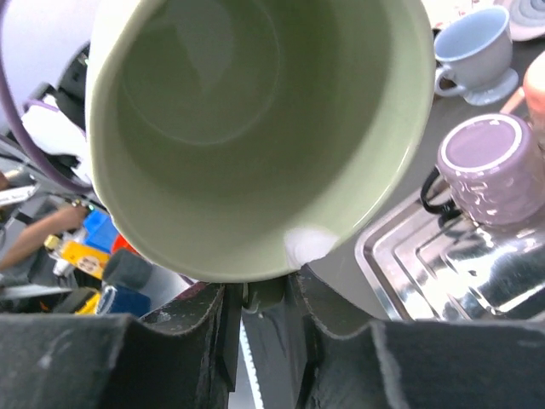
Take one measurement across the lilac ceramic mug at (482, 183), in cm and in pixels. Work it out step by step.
Actual span ≈ 11.4 cm
Edge pixels: (482, 115), (482, 222)
Span in pixels = 222 − 115 = 107 px
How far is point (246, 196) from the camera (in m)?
0.134
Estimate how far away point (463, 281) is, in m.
0.350
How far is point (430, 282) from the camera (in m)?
0.373
